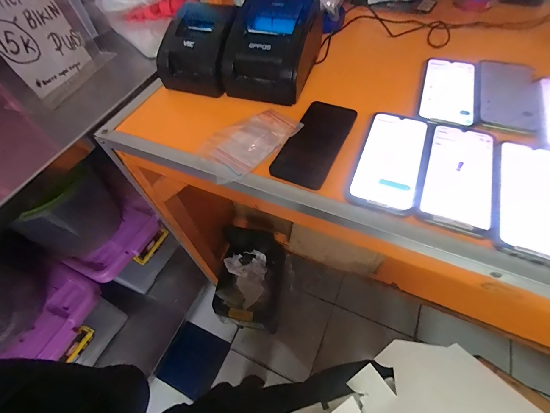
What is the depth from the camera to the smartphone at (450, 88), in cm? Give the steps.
Edges: (446, 60), (446, 123)
Physical span across the view ≈ 9.9 cm
Apparent span = 123 - 60 = 63 px
Focal length ≈ 280 px
Distance = focal length * physical span / apparent span = 280 * 9.9 / 63 = 44.0 cm
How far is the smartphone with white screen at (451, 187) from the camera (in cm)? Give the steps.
Edges: (456, 128), (456, 230)
Physical span across the view ≈ 12.6 cm
Apparent span = 230 - 128 = 102 px
Distance = focal length * physical span / apparent span = 280 * 12.6 / 102 = 34.6 cm
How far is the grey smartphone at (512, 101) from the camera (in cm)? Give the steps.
Edges: (508, 63), (508, 129)
Physical span across the view ≈ 10.2 cm
Apparent span = 129 - 63 = 66 px
Distance = focal length * physical span / apparent span = 280 * 10.2 / 66 = 43.3 cm
